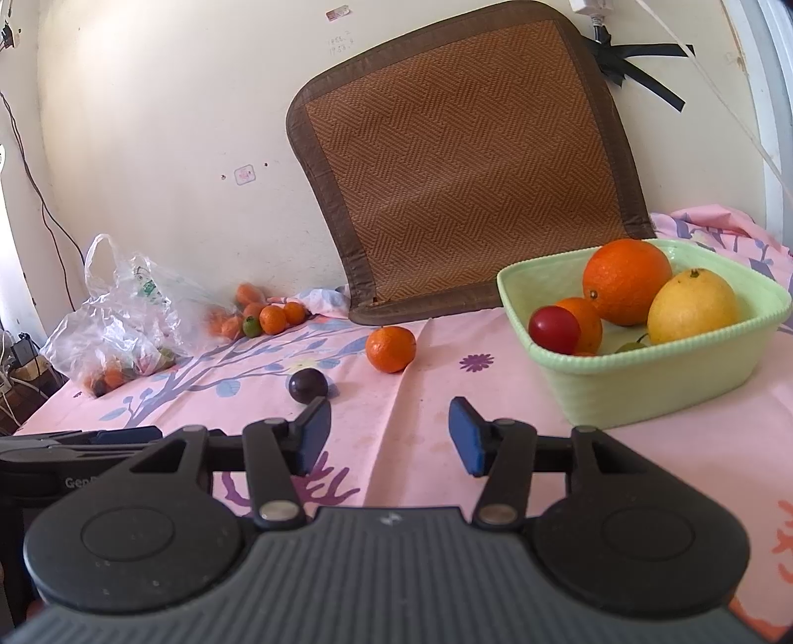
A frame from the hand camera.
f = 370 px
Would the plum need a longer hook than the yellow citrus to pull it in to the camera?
Yes.
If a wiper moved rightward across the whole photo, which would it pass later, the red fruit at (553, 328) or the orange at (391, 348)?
The red fruit.
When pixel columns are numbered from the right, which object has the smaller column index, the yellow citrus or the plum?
The yellow citrus.
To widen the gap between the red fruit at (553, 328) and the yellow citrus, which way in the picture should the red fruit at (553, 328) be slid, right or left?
Left.
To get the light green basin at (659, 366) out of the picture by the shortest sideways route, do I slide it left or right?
Right.
